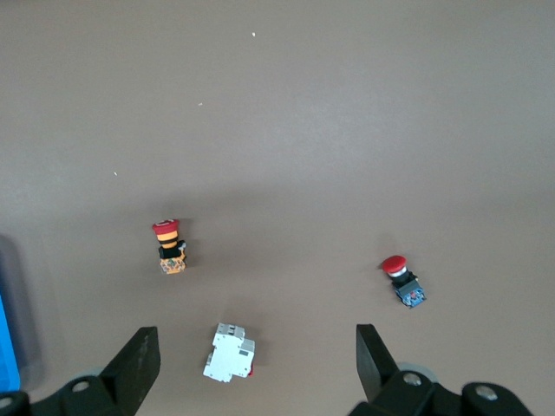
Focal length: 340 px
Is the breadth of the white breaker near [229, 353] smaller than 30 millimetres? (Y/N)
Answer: N.
